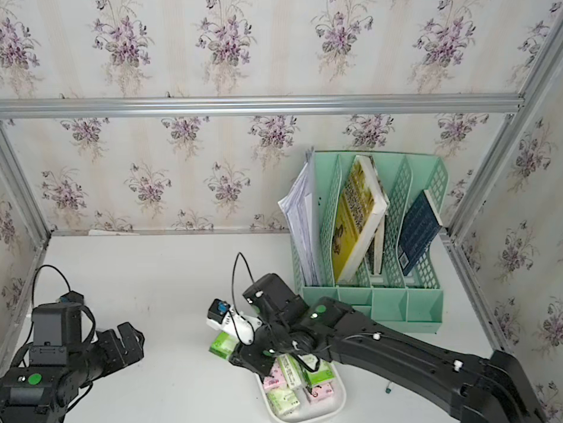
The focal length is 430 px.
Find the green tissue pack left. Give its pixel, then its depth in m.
(283, 400), 0.885 m
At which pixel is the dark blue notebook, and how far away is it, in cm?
(421, 225), 106.1 cm
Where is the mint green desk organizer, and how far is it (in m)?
(382, 284), 1.116 m
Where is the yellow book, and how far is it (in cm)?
(363, 203), 96.1 cm
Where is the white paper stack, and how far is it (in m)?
(298, 204), 0.879 m
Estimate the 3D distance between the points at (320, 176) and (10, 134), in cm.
74.8
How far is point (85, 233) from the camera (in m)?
1.25
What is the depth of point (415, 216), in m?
1.09
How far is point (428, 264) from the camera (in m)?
1.06
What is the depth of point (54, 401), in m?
0.52
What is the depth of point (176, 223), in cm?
124.7
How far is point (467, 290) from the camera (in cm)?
112.9
